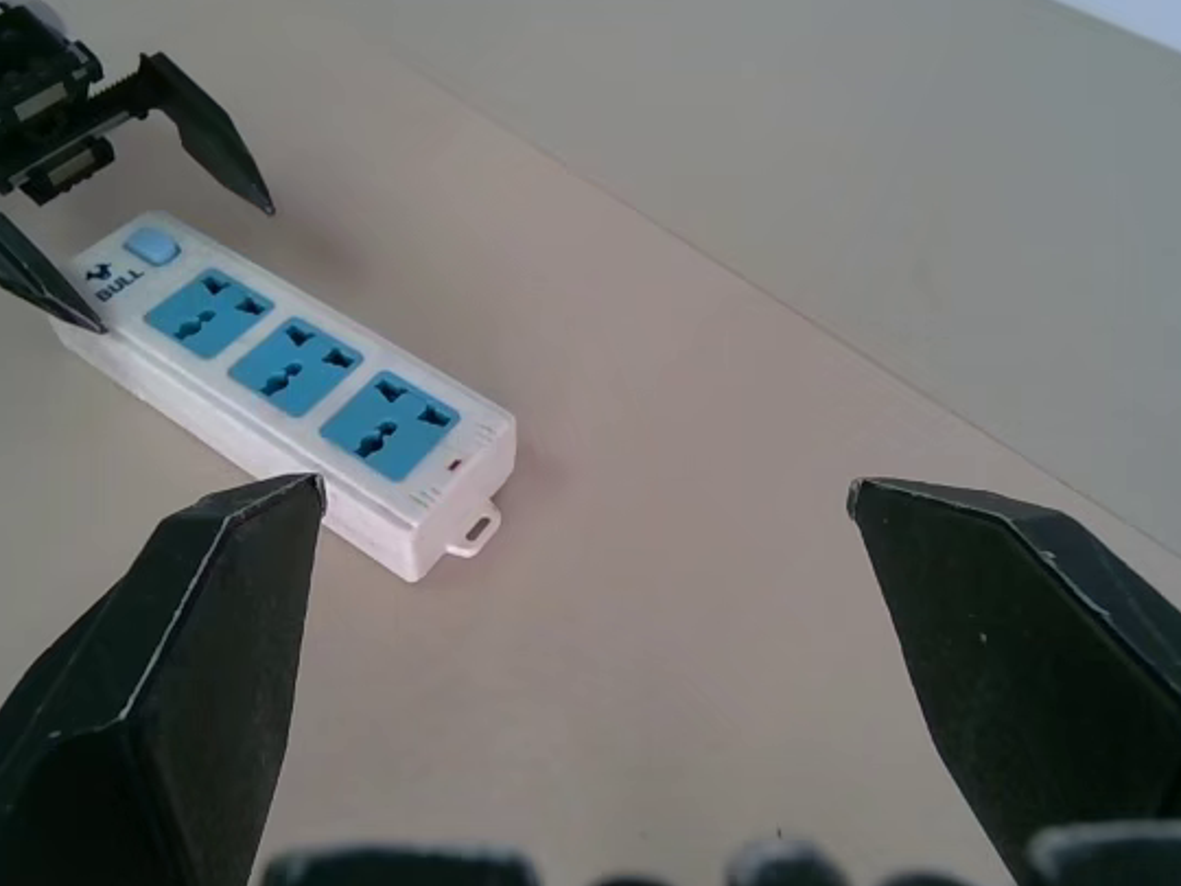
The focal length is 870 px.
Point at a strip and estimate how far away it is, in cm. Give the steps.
Location: (281, 368)
Edge pixels: (74, 258), (497, 522)
Size in the image = √((497 - 74)² + (522 - 258)²) = 499 px
Actual size ≈ 17.8 cm
Distance from the camera = focal length · actual size / size in the image = 870 · 17.8 / 499 = 31.0 cm
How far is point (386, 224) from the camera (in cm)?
38.8
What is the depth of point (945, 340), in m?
0.378
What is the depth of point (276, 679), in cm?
8.6
